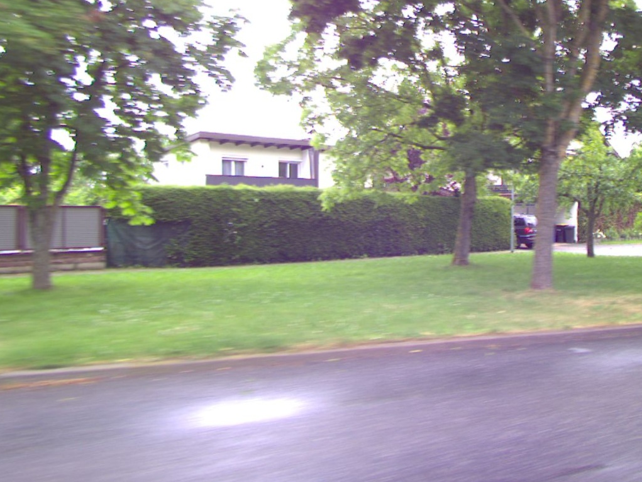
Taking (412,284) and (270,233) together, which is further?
(270,233)

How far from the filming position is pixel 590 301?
332 inches

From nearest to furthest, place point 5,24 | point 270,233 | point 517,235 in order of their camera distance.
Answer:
point 5,24, point 270,233, point 517,235

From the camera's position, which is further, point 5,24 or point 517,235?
point 517,235

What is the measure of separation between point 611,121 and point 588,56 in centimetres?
627

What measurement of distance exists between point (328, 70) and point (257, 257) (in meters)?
6.70

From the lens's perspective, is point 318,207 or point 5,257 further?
point 318,207

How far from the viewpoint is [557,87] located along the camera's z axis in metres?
9.64

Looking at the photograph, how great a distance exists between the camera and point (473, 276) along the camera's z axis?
1282 centimetres

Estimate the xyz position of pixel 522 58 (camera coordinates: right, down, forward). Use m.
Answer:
(3.06, -2.65, 9.06)

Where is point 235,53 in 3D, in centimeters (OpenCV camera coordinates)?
(-184, -390, 1337)

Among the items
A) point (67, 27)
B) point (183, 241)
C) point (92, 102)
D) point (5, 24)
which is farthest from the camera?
point (183, 241)

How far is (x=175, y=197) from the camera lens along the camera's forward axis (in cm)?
2004

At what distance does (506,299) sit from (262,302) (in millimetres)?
3451

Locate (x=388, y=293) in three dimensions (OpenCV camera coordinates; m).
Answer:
(1.04, 0.77, 9.51)

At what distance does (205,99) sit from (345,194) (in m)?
6.95

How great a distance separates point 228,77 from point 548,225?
21.3 ft

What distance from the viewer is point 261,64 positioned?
14827 mm

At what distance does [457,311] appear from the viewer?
7.74m

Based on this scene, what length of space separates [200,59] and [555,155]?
272 inches

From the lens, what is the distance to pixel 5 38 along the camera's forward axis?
6189 mm

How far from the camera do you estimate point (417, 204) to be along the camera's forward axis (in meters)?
26.0

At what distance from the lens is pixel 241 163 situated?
38.0m
